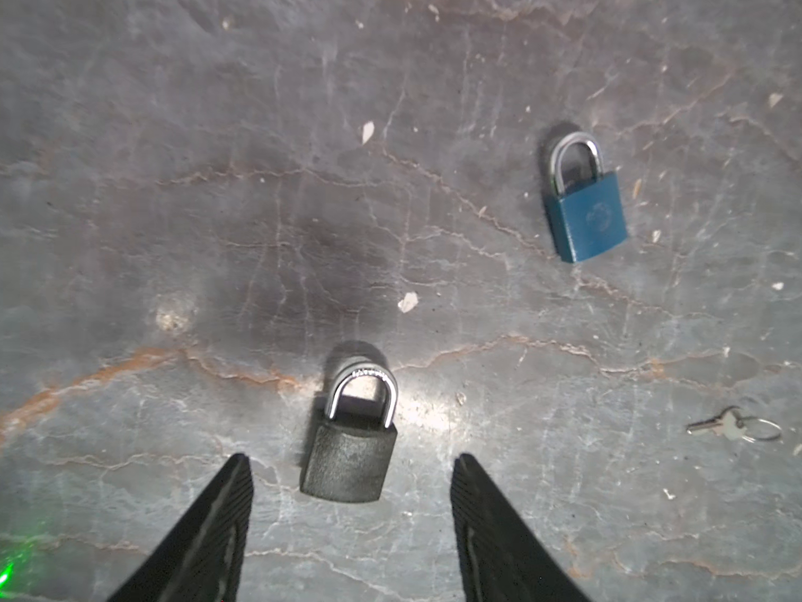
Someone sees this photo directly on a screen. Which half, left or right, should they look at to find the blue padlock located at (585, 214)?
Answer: right
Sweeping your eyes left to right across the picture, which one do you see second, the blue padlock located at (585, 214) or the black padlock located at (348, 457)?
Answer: the blue padlock
